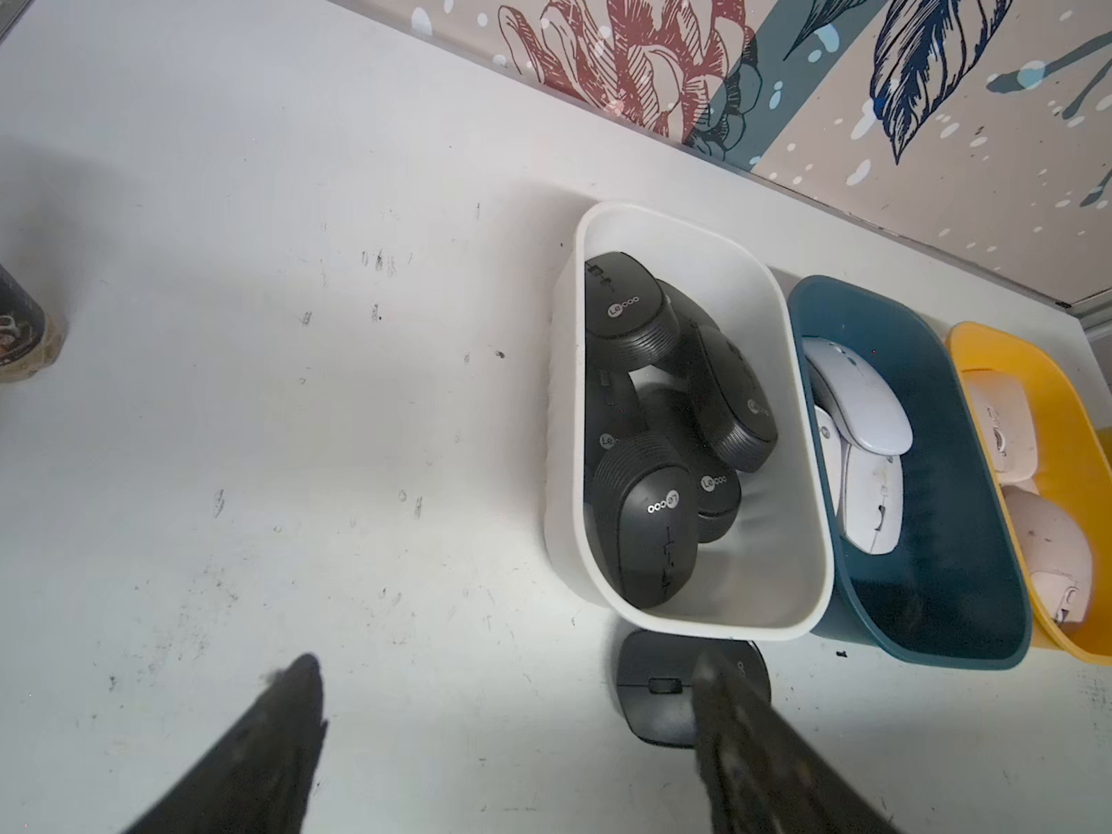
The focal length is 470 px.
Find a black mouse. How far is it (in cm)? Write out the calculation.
Pixel: (645, 513)
Edge pixels: (634, 436), (660, 603)
Apparent span = √((660 − 634)² + (603 − 436)²) = 169 px
Actual span ≈ 9.4 cm
Distance from the camera = focal length × actual span / apparent span = 470 × 9.4 / 169 = 26.1 cm
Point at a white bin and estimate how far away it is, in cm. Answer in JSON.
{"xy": [756, 592], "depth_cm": 28.3}
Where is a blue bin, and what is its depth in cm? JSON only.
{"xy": [933, 600], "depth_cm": 34.2}
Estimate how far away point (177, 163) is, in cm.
28.8
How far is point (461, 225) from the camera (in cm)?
34.3
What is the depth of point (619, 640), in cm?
27.5
